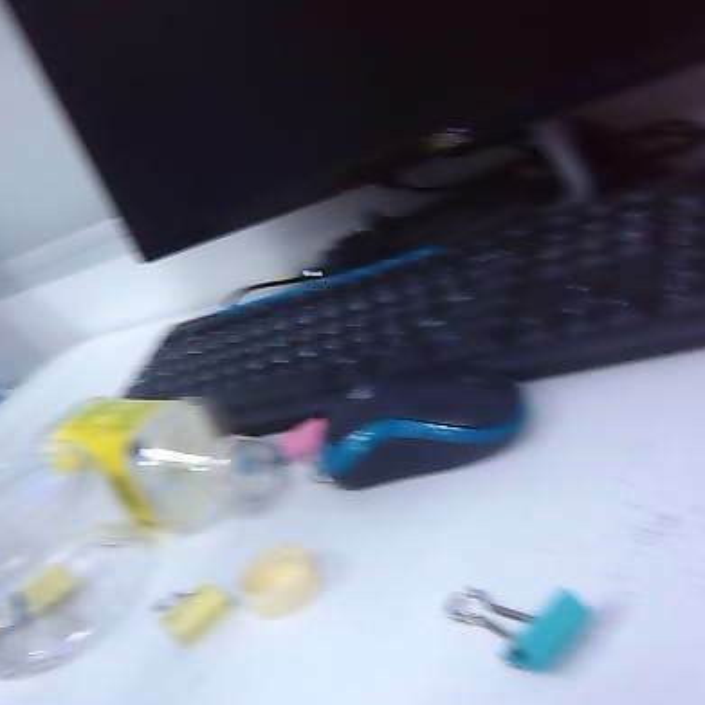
**Question:** Moving from the teal-blue clip located at (547, 635) to the blue mouse located at (399, 428), does the horizontal pixel coordinate increase?
**Answer:** No.

**Question:** From the camera's view, the space between the teal-blue clip located at (547, 635) and the blue mouse located at (399, 428) lies on which side of the blue mouse located at (399, 428), left or right?
**Answer:** Right.

